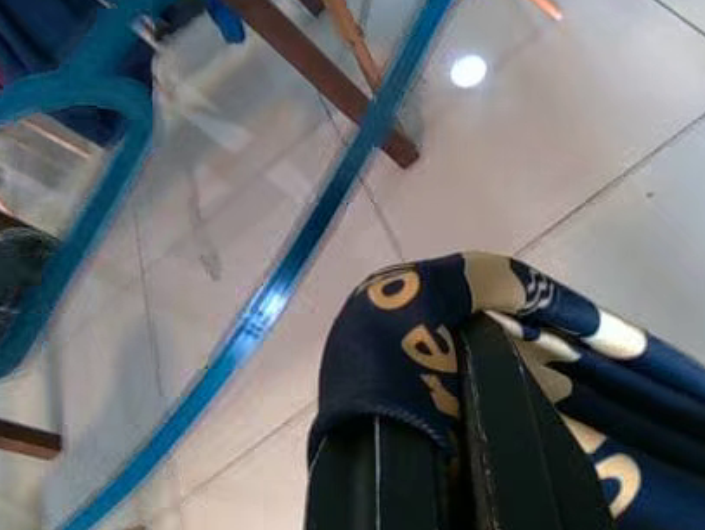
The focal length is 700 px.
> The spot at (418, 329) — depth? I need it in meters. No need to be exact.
In this image, the depth of the spot at (418, 329) is roughly 0.10 m.
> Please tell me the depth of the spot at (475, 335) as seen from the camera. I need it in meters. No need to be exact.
The camera's distance to the spot at (475, 335) comes out to 0.10 m.
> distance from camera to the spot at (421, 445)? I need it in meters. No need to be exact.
Relative to the camera, the spot at (421, 445) sits at a depth of 0.07 m.
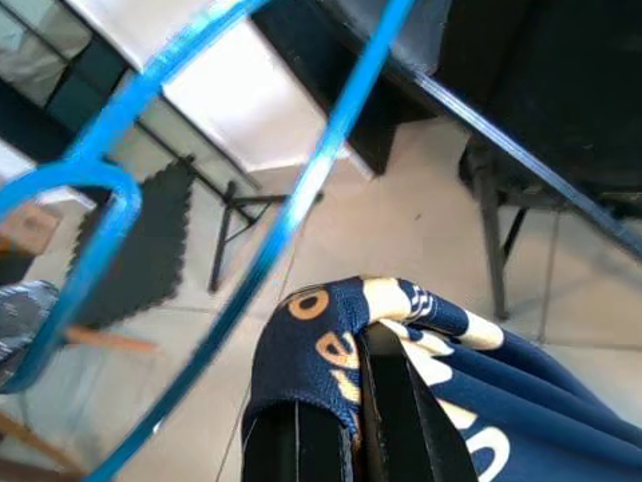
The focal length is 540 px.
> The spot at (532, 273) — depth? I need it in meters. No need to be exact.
In this image, the depth of the spot at (532, 273) is roughly 0.93 m.
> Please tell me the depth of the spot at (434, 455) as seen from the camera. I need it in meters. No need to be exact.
The camera's distance to the spot at (434, 455) comes out to 0.06 m.
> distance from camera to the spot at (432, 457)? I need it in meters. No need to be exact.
Relative to the camera, the spot at (432, 457) sits at a depth of 0.06 m.
